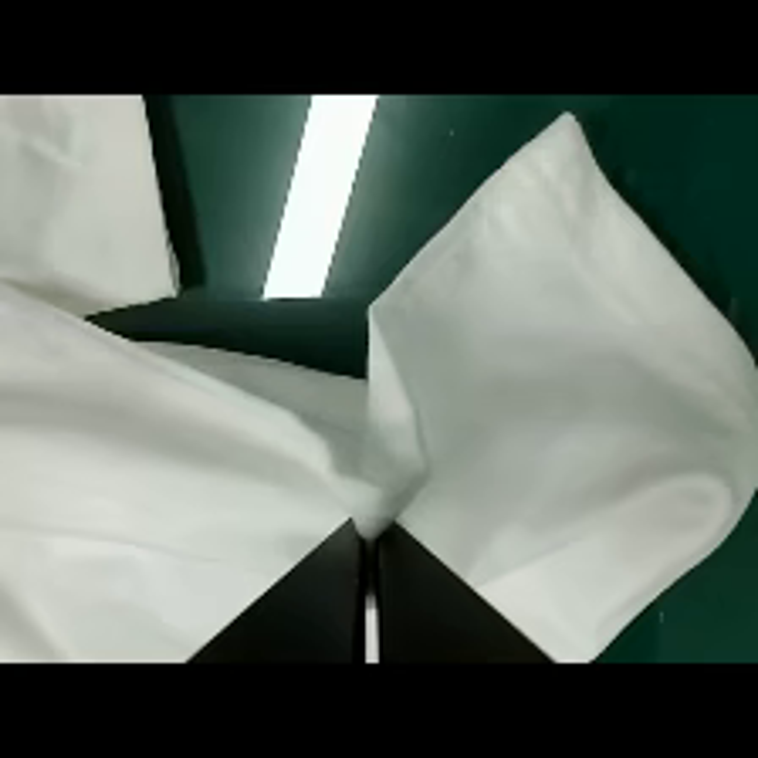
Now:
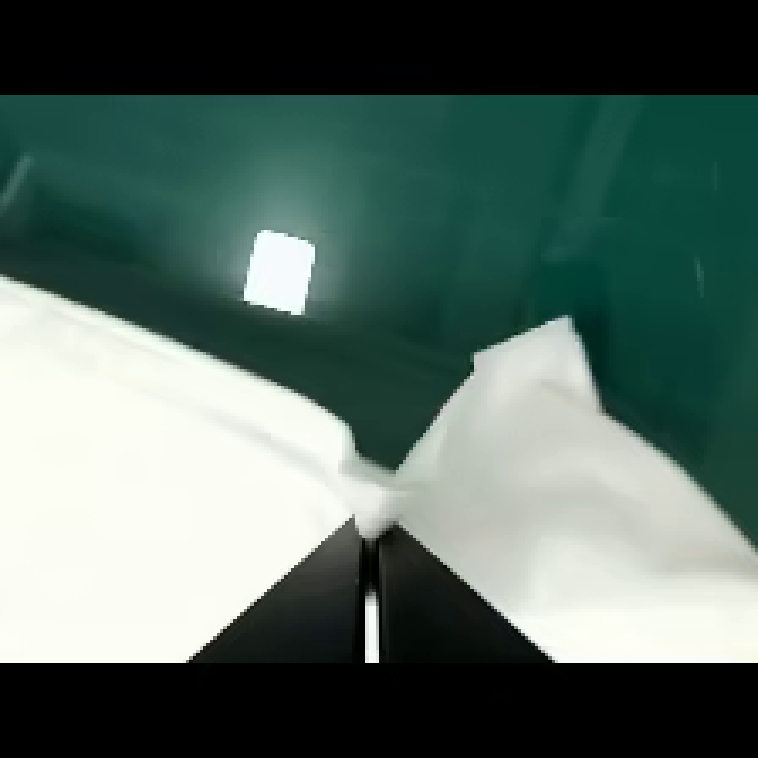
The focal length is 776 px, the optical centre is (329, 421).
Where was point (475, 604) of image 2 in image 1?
on the gripper
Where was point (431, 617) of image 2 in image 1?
on the gripper
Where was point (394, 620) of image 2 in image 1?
on the gripper
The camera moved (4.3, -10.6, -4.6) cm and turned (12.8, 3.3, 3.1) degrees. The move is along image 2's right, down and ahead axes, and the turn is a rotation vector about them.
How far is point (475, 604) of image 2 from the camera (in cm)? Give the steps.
Match in image 1: it moves with the camera, so can't triangulate
Depth ≈ 12.1 cm
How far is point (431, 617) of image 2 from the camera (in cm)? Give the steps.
Match in image 1: it moves with the camera, so can't triangulate
Depth ≈ 11.6 cm
